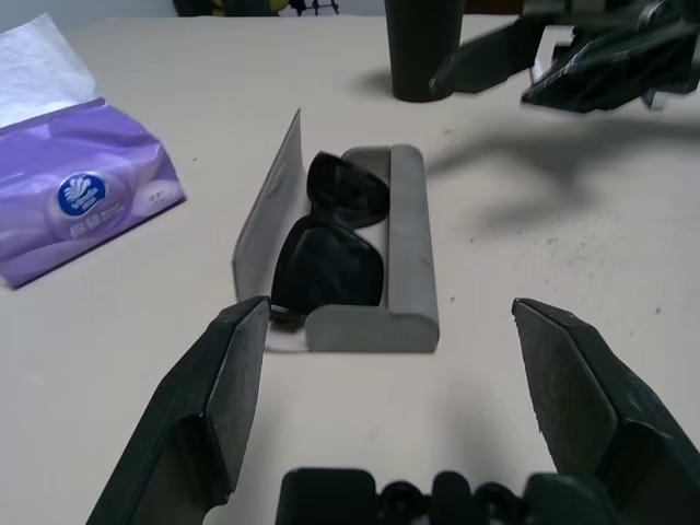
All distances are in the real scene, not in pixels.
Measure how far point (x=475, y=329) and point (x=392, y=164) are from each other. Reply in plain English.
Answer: In the real scene, point (x=475, y=329) and point (x=392, y=164) are separated by 4.6 inches, point to point.
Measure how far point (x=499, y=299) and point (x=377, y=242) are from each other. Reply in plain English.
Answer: In the real scene, point (x=499, y=299) and point (x=377, y=242) are separated by 3.0 inches, point to point.
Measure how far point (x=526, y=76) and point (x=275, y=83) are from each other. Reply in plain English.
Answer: In the real scene, point (x=526, y=76) and point (x=275, y=83) are separated by 10.7 inches, point to point.
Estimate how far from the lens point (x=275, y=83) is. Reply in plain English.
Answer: Point (x=275, y=83) lies at roughly 19.2 inches from the camera.
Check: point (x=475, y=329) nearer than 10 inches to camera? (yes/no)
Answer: Yes
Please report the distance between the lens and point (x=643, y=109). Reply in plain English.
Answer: The range from the camera to point (x=643, y=109) is 13.5 inches.
